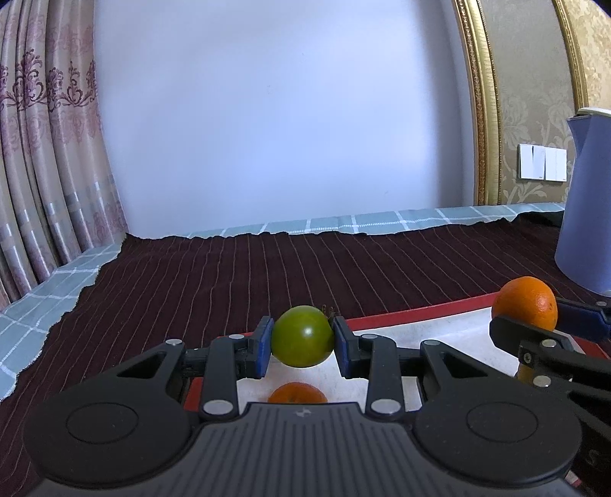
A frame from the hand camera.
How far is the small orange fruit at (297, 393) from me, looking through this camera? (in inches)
The depth is 6.8 inches.

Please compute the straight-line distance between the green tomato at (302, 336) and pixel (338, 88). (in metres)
Somewhere around 0.732 metres.

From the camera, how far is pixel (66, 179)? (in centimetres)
It's 72.9 centimetres away.

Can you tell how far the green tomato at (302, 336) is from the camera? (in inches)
5.1 inches.

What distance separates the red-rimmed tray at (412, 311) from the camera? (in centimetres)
Looks like 22.8 centimetres.

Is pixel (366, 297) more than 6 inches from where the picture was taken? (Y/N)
Y

